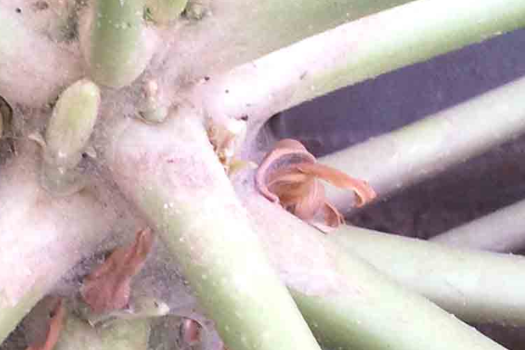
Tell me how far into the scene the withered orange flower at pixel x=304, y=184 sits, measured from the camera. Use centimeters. about 57.4 cm
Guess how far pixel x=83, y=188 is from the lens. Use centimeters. about 53.3 cm
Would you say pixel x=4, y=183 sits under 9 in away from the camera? nope
